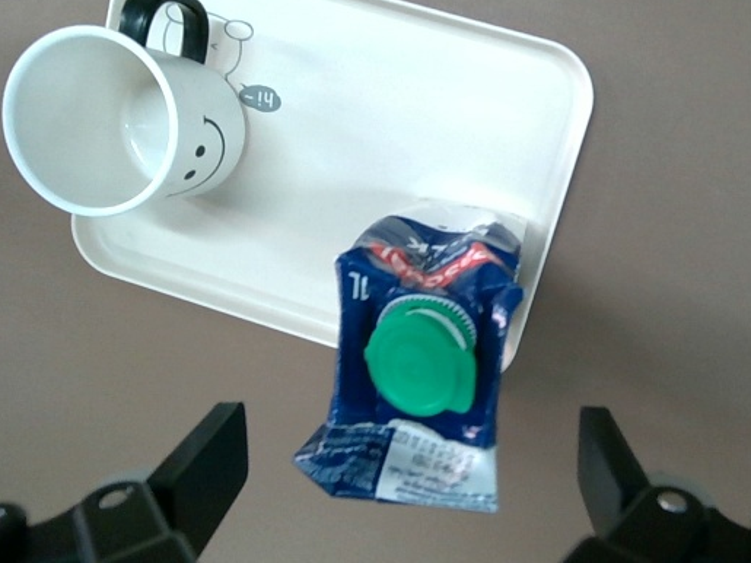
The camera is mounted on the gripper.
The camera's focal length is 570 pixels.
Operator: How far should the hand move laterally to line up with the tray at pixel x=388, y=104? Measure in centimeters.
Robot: That's 2.9 cm left.
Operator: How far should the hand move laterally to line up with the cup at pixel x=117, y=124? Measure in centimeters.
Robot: That's 19.9 cm left.
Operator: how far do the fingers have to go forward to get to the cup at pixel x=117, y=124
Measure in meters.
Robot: Around 0.201 m forward.
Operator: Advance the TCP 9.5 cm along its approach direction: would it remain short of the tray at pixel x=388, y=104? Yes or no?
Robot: yes
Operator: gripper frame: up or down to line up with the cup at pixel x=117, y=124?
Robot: You'd move up.
